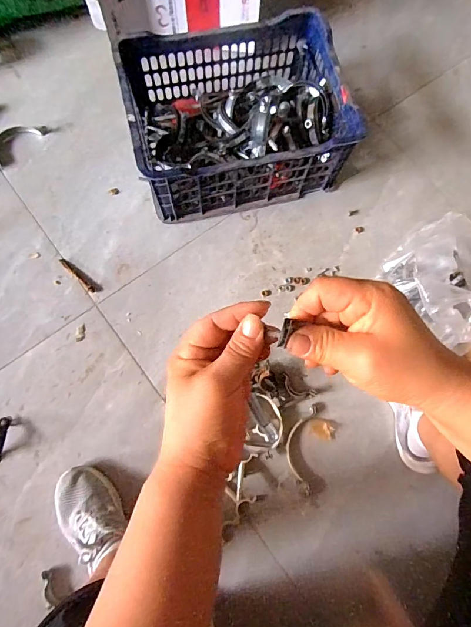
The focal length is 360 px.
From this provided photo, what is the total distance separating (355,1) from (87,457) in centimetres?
135.4

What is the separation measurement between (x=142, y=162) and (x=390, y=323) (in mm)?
585

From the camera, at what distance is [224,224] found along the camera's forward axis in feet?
2.671

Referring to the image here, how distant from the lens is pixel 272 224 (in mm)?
816

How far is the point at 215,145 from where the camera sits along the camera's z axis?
29.94 inches

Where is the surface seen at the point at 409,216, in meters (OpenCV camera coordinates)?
(0.398, -0.223, 0.823)

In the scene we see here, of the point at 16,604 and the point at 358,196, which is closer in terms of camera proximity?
the point at 16,604

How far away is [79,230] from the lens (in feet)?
2.626

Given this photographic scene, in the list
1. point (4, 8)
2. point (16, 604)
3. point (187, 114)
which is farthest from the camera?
point (4, 8)

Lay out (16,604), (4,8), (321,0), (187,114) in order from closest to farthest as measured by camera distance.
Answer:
1. (16,604)
2. (187,114)
3. (4,8)
4. (321,0)

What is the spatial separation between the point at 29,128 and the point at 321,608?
1.187m

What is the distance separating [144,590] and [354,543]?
0.598 metres

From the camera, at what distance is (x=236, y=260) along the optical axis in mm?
791

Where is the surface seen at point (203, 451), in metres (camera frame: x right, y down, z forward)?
(-0.020, 0.086, 0.226)

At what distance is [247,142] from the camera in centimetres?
75.0

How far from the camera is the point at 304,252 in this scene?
2.629 feet

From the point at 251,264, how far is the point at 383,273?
28.2 centimetres

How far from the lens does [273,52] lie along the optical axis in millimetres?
821

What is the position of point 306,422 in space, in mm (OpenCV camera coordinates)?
(139, 215, 703)

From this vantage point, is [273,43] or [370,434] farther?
[273,43]

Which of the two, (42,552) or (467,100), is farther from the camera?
(467,100)

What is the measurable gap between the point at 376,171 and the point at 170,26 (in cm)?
62.1

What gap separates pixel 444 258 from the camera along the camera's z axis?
66.0 cm
